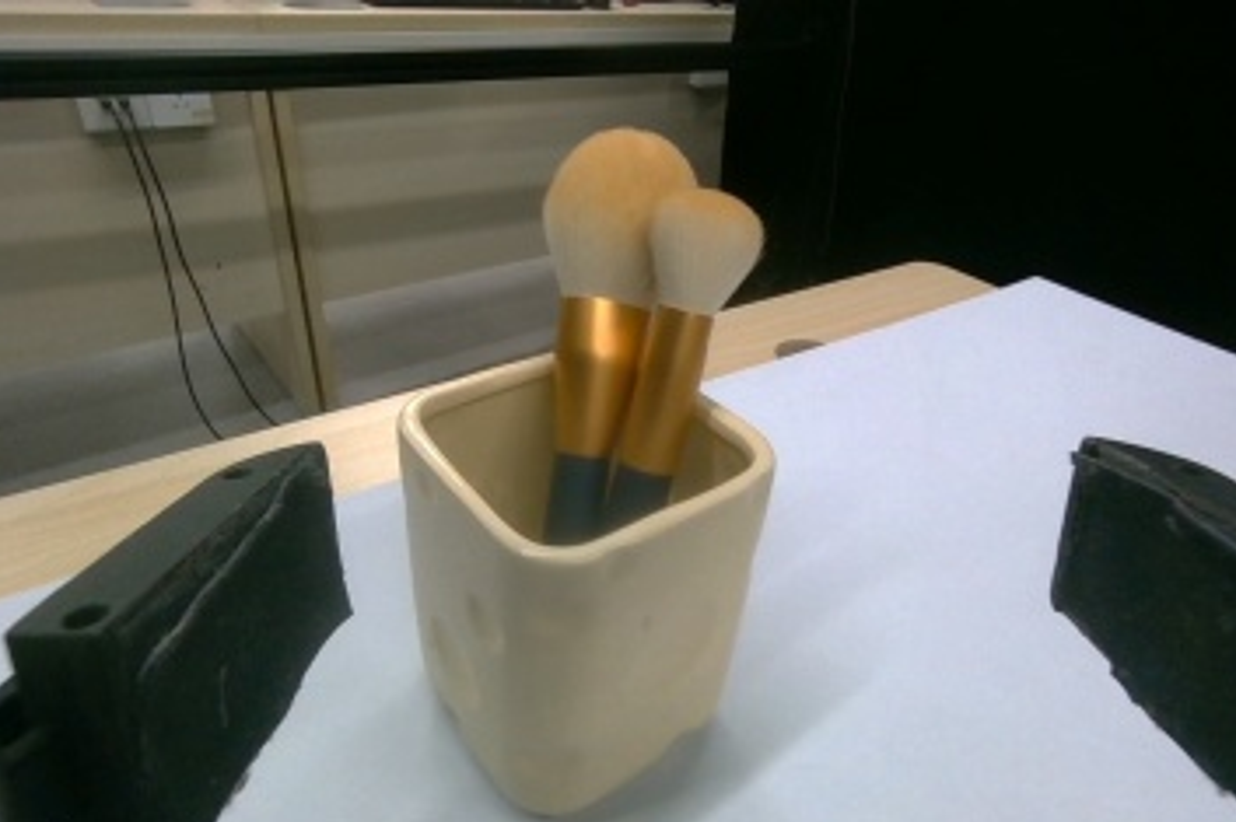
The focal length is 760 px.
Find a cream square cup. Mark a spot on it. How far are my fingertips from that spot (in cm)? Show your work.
Where the fingertips would meet: pixel (685, 469), depth ≈ 11.4 cm
Cream square cup: pixel (575, 634), depth ≈ 17.5 cm
Forward = object depth - fingertip depth = 17.5 - 11.4 = 6.1 cm
Right of the fingertips ≈ -2.0 cm
Down from the fingertips ≈ 4.2 cm
Straight-line distance = √(forward² + right² + down²) = √(6.1² + (-2.0)² + 4.2²) = 7.7 cm
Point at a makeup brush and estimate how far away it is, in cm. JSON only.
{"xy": [621, 169], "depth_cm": 21.0}
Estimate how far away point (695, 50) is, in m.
1.209
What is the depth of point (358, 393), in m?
1.611
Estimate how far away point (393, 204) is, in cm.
144.4
